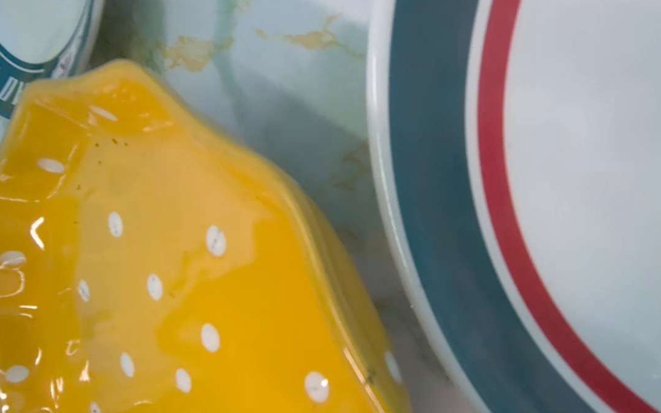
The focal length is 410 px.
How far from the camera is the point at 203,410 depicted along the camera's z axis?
14.1cm

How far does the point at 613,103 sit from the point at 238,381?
12.1 cm

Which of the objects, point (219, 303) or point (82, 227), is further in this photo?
point (82, 227)

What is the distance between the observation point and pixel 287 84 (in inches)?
5.25

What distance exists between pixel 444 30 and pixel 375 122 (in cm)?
2.3

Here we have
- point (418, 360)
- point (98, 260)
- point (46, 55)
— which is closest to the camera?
point (418, 360)

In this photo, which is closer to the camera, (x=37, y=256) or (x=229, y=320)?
(x=229, y=320)

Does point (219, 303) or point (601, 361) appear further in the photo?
point (219, 303)

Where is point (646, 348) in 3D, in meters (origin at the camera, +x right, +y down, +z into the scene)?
(0.068, 0.029, 0.079)

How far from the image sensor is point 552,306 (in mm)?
89

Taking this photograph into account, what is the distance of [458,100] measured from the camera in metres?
0.091

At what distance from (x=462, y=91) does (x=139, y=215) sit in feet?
0.373

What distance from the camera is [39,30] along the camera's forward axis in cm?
21.4

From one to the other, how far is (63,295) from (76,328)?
0.014 meters

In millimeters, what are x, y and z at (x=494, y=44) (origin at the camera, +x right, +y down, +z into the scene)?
(36, -32, 89)

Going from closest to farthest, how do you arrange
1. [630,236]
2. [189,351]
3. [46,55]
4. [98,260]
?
[630,236] < [189,351] < [98,260] < [46,55]

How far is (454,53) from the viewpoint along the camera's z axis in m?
0.090

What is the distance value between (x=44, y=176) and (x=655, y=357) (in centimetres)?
20.0

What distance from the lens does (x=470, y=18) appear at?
0.089 meters

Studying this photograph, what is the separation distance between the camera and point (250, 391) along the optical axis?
0.126m

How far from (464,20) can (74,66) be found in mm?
156

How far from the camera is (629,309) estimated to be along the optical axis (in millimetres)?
80

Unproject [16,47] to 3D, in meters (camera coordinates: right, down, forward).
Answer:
(-0.146, -0.068, 0.226)
